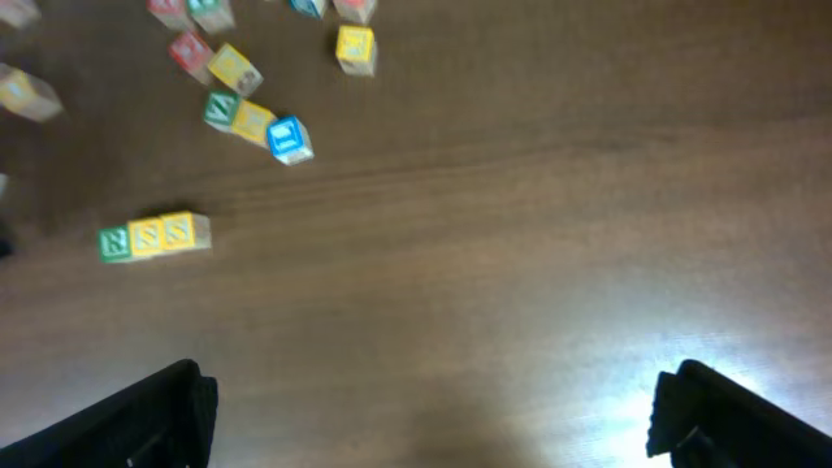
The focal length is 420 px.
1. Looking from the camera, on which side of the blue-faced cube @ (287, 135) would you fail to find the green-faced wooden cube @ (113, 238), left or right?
Right
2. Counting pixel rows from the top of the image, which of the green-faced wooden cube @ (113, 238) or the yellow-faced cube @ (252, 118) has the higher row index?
The green-faced wooden cube
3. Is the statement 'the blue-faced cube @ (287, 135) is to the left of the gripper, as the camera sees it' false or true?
True
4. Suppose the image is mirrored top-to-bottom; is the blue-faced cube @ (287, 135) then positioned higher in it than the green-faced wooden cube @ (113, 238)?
No
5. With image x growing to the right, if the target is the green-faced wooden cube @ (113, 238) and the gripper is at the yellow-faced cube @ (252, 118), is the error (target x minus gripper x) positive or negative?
Negative
